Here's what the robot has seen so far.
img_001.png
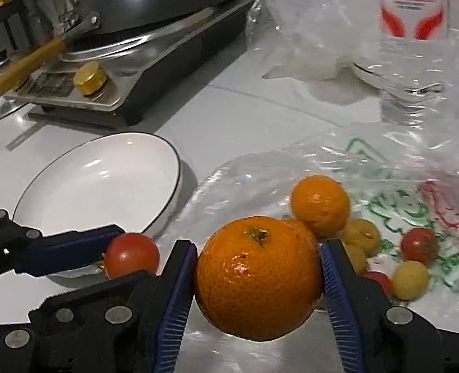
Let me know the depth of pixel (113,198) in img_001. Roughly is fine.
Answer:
331 millimeters
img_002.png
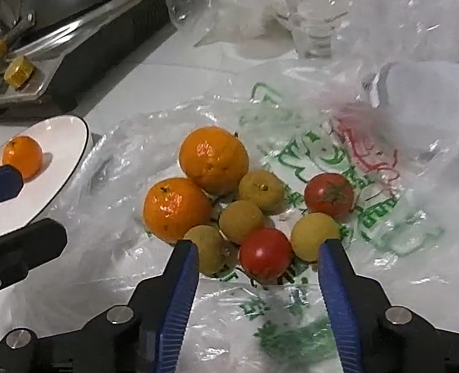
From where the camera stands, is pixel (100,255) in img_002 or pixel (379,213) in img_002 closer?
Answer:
Pixel (379,213) in img_002
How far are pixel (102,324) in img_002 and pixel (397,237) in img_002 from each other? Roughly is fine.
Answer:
154 millimeters
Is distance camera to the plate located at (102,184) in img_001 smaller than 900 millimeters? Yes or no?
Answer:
Yes
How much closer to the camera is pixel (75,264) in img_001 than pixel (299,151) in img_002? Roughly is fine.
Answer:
73 millimeters
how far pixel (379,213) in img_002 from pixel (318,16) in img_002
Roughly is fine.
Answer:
161 millimeters
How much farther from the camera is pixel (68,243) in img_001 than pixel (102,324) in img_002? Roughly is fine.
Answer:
84 millimeters
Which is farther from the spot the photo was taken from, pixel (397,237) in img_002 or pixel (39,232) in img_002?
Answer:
Pixel (397,237) in img_002
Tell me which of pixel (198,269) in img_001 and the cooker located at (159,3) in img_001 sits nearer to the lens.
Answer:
Pixel (198,269) in img_001
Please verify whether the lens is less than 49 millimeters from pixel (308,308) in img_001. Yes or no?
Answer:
No
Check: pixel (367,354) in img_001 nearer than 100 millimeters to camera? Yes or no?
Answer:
Yes
